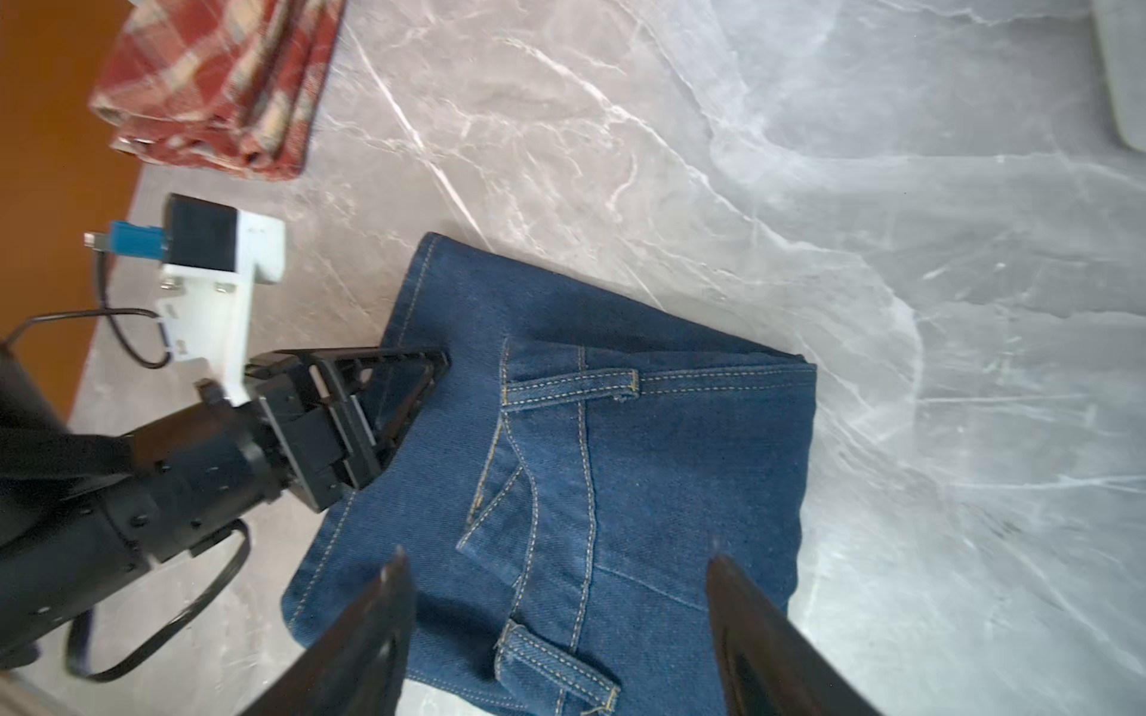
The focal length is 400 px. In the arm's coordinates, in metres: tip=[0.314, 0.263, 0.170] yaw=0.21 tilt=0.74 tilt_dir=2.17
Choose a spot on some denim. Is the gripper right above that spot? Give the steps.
Denim: at (651, 464)
Going straight down, the gripper lands at: (635, 496)
Gap right in the image ≈ 0.010 m
Gap up in the image ≈ 0.016 m
Image right, in the arm's axes = (cos(yaw), sin(yaw)) = (cos(0.21), sin(0.21)) = (0.978, 0.208)
Image up, in the arm's axes = (-sin(yaw), cos(yaw)) = (-0.208, 0.978)
Move = gap right × image right + gap up × image up = 0.010 × (0.978, 0.208) + 0.016 × (-0.208, 0.978) = (0.006, 0.018) m
New position = tip + move = (0.314, 0.263) + (0.006, 0.018) = (0.320, 0.281) m
Distance to move = √(0.006² + 0.018²) = 0.019 m
Lined up (within 0.02 m)? 0.019 < 0.02, so yes
